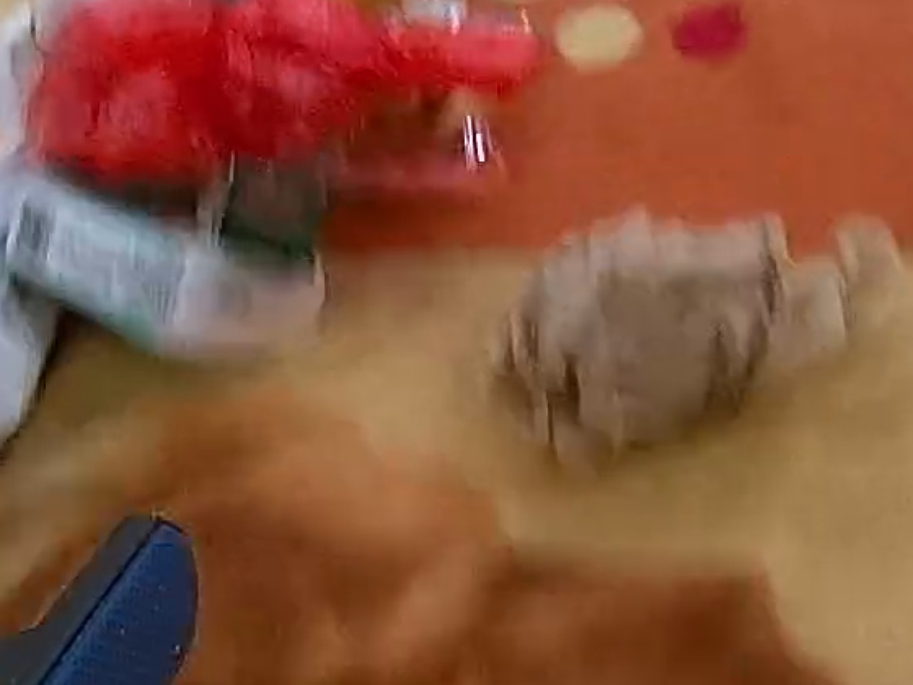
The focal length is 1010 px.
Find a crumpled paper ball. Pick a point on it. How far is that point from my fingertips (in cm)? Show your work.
Where the fingertips would meet: at (607, 520), depth ~ 12.9 cm
Crumpled paper ball: at (677, 327), depth ~ 18.9 cm
Forward = object depth - fingertip depth = 18.9 - 12.9 = 6.0 cm
Right of the fingertips ~ 1.4 cm
Down from the fingertips ~ -2.1 cm
Straight-line distance = sqrt(forward**2 + right**2 + down**2) = sqrt(6.0**2 + 1.4**2 + (-2.1)**2) = 6.5 cm
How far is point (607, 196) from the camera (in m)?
0.277
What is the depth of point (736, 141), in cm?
29.0
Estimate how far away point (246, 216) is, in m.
0.215
